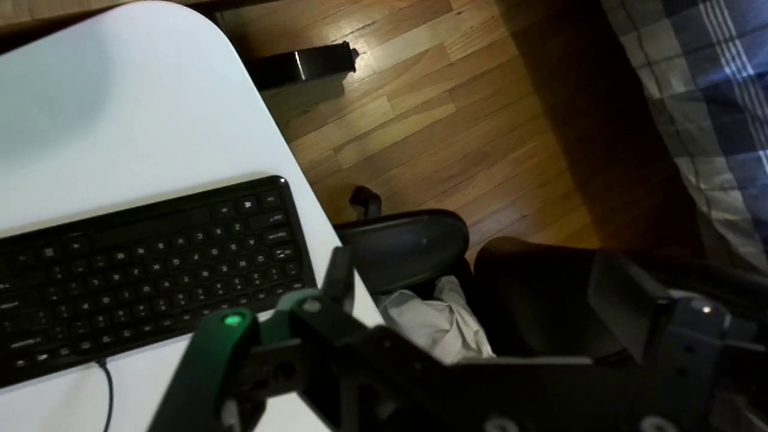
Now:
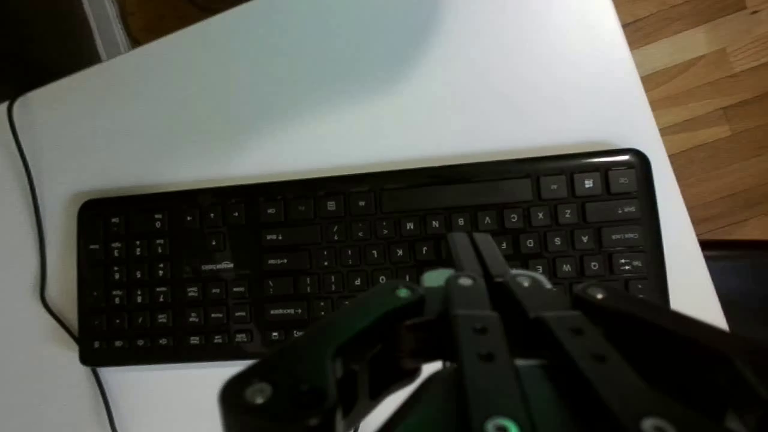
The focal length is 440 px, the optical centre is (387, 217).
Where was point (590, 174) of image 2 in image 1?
[248, 197]
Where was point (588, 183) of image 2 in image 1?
[247, 204]
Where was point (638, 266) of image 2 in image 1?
[289, 253]
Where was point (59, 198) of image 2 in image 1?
out of view
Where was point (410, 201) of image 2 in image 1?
[117, 237]
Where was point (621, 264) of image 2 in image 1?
[278, 254]
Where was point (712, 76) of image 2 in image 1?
[436, 65]
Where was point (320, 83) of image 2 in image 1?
[20, 151]
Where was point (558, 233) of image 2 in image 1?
[233, 241]
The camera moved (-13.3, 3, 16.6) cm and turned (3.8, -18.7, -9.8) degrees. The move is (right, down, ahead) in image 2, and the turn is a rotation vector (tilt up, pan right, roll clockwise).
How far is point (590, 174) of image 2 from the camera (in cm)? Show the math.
In image 1: (248, 197)
Lens distortion: small
Corrected for the turn = (248, 197) rotated by (-3.8, 18.7, 9.8) degrees = (398, 216)
Shift in x = 398 − 590 = -192 px
Pixels from centre = 398 − 387 = 11 px
Depth = (focal length × move right − pixels from centre × move ahead) / shift = (440 × (-13.3) − 11 × 16.6) / (-192) = (-5852 − 182.6) / (-192) = -6034.6 / (-192) = 31.4 cm
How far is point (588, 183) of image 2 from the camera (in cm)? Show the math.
In image 1: (247, 204)
Lens distortion: small
Corrected for the turn = (247, 204) rotated by (-3.8, 18.7, 9.8) degrees = (396, 223)
Shift in x = 396 − 588 = -192 px
Pixels from centre = 396 − 387 = 9 px
Depth = (focal length × move right − pixels from centre × move ahead) / shift = (440 × (-13.3) − 9 × 16.6) / (-192) = (-5852 − 149.4) / (-192) = -6001.4 / (-192) = 31.3 cm
